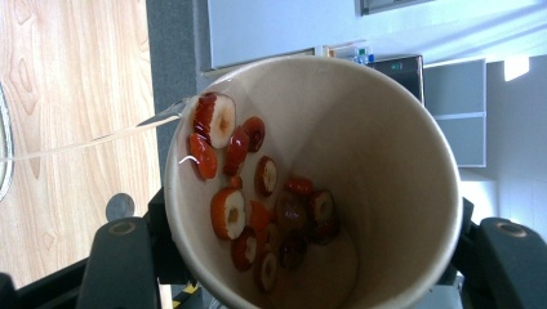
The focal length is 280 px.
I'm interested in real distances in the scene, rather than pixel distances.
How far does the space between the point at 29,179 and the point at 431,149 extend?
1.275 ft

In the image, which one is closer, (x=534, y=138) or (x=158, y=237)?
(x=158, y=237)

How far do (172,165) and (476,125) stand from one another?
220.8cm

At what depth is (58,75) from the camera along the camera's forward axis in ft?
1.122

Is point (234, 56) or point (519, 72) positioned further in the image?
point (519, 72)

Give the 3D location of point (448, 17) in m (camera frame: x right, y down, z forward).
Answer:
(0.761, -0.595, 1.204)

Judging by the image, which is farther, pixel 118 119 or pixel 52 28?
pixel 118 119

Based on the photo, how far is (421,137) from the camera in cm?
8.2

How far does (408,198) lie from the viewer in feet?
0.286

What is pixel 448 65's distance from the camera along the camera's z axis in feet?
5.985

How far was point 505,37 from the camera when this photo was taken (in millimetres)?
1442

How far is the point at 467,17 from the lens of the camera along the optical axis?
1177mm

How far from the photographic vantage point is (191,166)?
79mm

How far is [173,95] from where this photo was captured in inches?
55.61

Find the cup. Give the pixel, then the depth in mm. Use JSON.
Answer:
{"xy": [387, 168], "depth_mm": 95}

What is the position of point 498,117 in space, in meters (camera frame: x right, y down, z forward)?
(1.690, -0.274, 2.079)

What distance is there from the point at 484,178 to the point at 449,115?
753 millimetres

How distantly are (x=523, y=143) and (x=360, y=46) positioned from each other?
1629 mm
